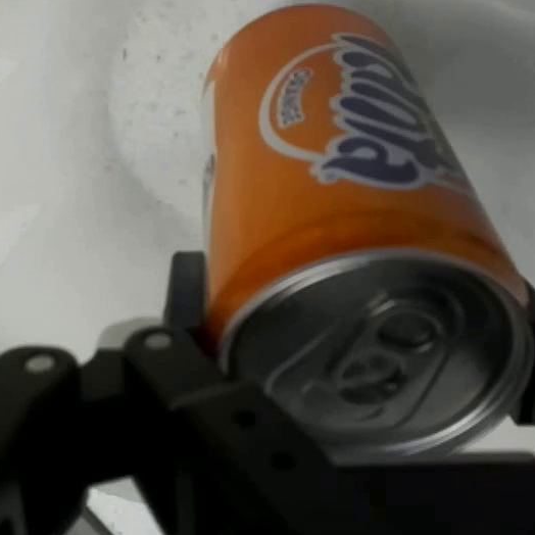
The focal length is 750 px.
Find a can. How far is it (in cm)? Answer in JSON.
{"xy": [365, 318], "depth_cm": 13.1}
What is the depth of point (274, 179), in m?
0.143
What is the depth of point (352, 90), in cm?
16.0
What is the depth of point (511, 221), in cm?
25.6
